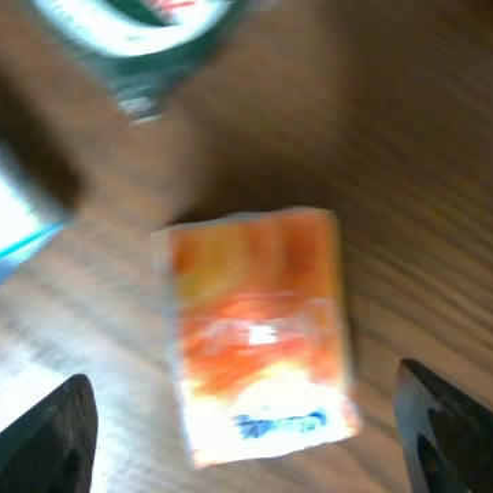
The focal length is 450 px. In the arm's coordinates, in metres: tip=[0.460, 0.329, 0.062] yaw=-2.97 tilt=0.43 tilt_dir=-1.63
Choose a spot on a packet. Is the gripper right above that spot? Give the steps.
Packet: pixel (248, 264)
Going straight down, the gripper lands at: (221, 365)
Offset right in the image ≈ 0.008 m
Offset up in the image ≈ 0.028 m
Image right, in the arm's axes = (cos(yaw), sin(yaw)) = (cos(-2.97), sin(-2.97)) = (-0.985, -0.171)
Image up, in the arm's axes = (-sin(yaw), cos(yaw)) = (0.171, -0.985)
Move = offset right · image right + offset up · image up = 0.008 · (-0.985, -0.171) + 0.028 · (0.171, -0.985) = (-0.003, -0.029) m
Goal = tip + move = (0.460, 0.329) + (-0.003, -0.029) = (0.457, 0.300) m
Distance to move = √((-0.003)² + (-0.029)²) = 0.029 m
Lined up (within 0.02 m)? 0.029 ≥ 0.02, so no
